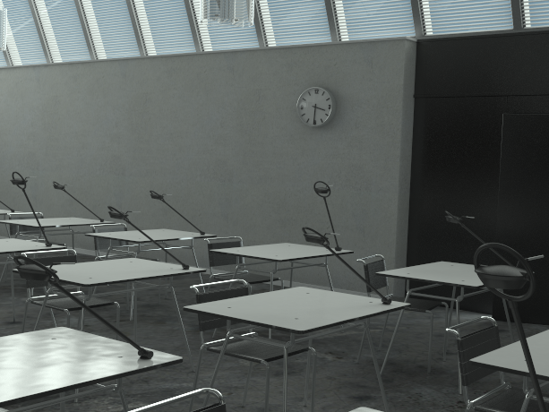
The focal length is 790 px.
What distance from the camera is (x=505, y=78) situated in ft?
22.9

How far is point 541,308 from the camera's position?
6.74 m

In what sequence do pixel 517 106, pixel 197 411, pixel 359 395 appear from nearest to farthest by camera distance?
pixel 197 411
pixel 359 395
pixel 517 106

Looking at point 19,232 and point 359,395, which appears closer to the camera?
point 359,395

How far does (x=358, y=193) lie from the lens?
7756mm

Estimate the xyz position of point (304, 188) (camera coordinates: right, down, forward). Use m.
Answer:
(0.31, -0.18, 8.19)

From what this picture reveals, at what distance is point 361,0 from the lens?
7832 mm

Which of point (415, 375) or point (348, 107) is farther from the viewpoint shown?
point (348, 107)

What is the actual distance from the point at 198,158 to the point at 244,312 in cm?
569

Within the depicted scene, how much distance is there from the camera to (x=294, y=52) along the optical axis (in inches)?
325

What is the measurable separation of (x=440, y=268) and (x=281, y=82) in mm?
3655

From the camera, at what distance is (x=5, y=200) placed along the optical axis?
38.4 feet

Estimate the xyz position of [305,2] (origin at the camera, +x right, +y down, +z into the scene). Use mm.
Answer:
(328, -2131, 8254)

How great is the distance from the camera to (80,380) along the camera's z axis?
2485 millimetres

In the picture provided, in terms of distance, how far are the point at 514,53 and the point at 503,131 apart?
2.42ft

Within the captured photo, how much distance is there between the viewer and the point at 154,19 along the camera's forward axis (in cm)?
973

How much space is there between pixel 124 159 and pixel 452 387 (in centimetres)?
619

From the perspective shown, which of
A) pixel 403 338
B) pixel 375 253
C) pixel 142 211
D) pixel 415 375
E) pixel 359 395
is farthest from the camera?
pixel 142 211

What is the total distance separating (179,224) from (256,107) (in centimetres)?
177

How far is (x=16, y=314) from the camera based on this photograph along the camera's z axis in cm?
660

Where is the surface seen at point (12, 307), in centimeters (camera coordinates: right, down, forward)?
(-223, 86, 689)

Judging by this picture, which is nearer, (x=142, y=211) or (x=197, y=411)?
(x=197, y=411)

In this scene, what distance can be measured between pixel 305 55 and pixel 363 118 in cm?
99
